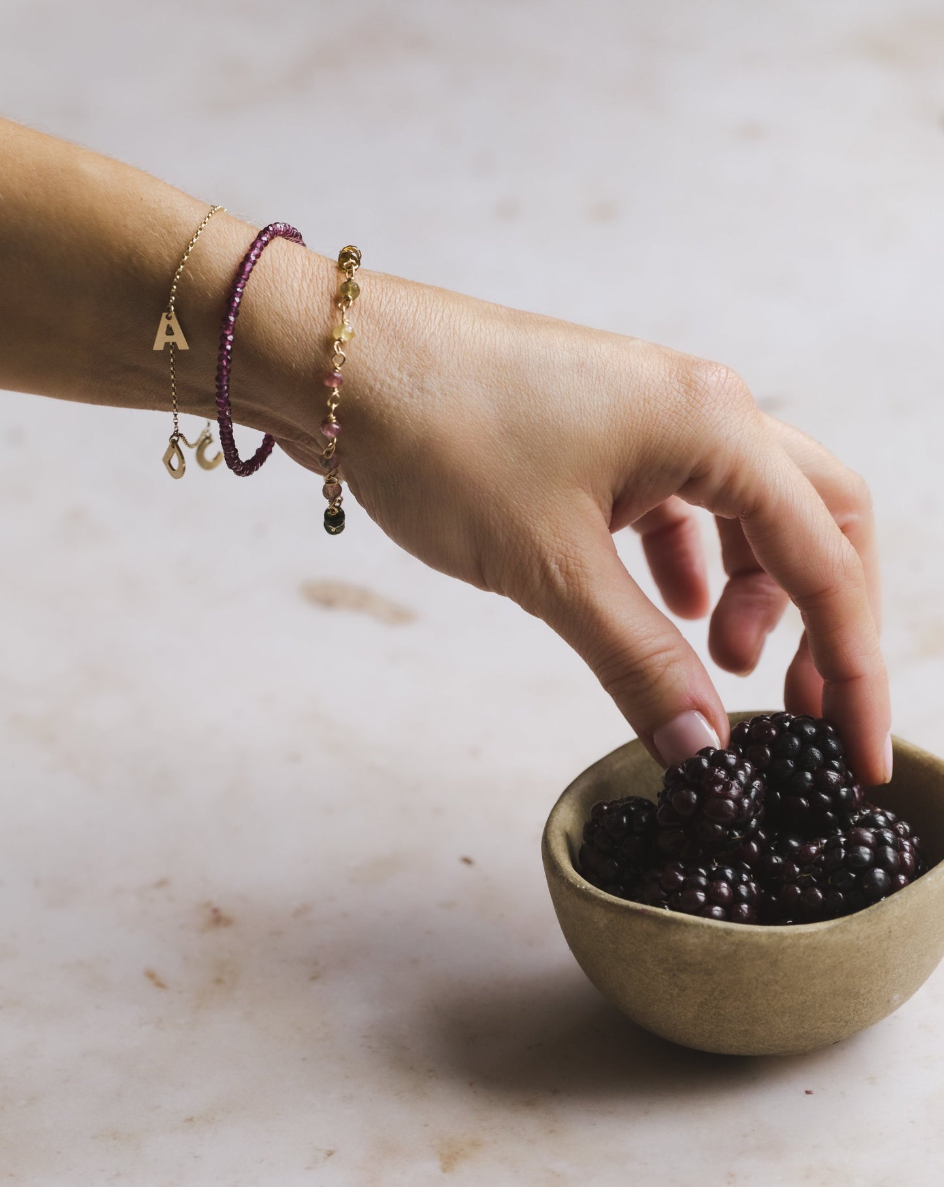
Measure the blackberry at x=842, y=873 for me, longest side. Use centimeters. 3.0 cm
What's the real length of the gold chain bracelet at x=335, y=388, longest dimension? Use centimeters. 6.3 cm
